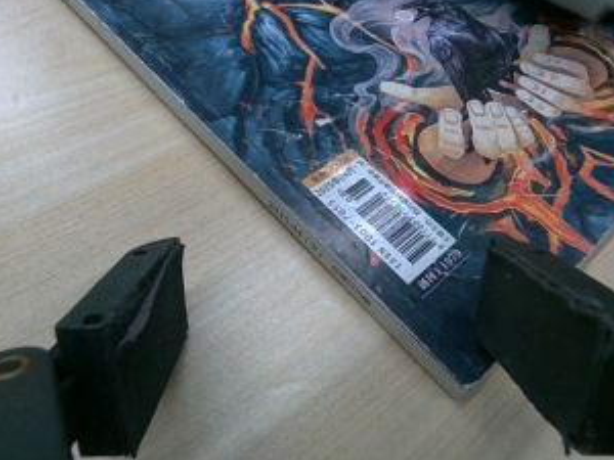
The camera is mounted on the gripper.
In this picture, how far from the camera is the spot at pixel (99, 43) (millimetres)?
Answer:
153 mm.
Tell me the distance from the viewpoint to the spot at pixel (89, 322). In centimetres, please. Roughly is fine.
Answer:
6 cm.
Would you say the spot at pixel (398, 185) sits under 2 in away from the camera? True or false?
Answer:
False.
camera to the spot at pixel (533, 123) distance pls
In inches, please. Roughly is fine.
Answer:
6 in.
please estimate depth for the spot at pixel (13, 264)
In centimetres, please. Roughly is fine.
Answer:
11 cm.
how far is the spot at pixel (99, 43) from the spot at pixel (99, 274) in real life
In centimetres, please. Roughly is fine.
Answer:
9 cm.
